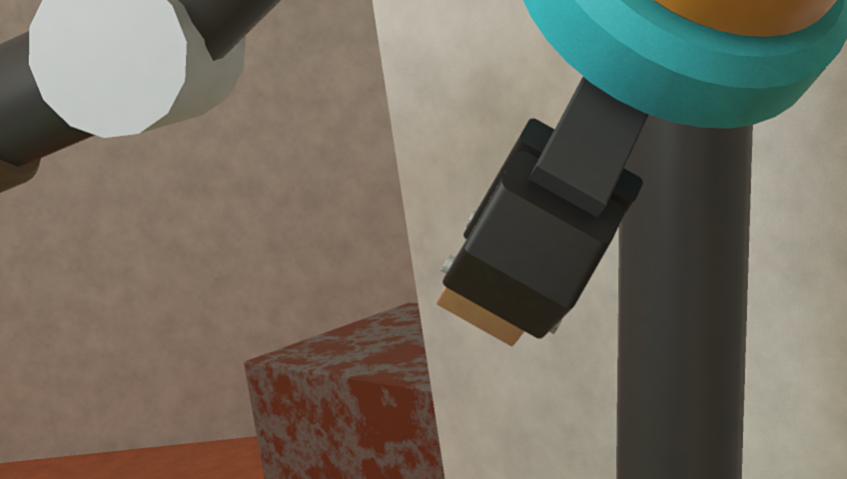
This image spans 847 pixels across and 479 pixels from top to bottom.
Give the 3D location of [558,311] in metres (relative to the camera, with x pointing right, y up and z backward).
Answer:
(0.030, -0.016, -0.280)

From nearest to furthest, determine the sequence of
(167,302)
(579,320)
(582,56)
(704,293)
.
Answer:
(582,56) → (704,293) → (579,320) → (167,302)

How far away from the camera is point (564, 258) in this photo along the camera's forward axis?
10.85 inches

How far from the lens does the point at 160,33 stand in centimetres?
47.8

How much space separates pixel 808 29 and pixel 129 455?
145.41 inches

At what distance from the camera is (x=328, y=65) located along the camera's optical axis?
3557mm

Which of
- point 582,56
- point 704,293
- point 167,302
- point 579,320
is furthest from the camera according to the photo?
point 167,302

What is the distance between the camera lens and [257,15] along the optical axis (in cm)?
50.1

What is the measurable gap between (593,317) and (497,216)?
53.5 centimetres

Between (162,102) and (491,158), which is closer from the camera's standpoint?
(162,102)

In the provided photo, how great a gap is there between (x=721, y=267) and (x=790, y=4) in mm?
221

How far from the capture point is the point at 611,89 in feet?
0.93

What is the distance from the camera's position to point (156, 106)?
484 mm

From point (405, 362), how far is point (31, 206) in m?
1.85

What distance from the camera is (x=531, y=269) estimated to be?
276 mm

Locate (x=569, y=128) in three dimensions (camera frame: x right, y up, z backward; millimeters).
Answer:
(32, 24, -281)

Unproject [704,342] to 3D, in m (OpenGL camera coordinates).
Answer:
(0.105, -0.039, -0.479)

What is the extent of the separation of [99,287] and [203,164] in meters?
0.49

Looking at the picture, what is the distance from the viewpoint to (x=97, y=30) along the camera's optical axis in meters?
0.48

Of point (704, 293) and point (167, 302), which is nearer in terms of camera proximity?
point (704, 293)

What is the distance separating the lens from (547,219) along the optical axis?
0.28m

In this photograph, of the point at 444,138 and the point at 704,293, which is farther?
the point at 444,138

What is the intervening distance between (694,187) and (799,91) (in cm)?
18.0
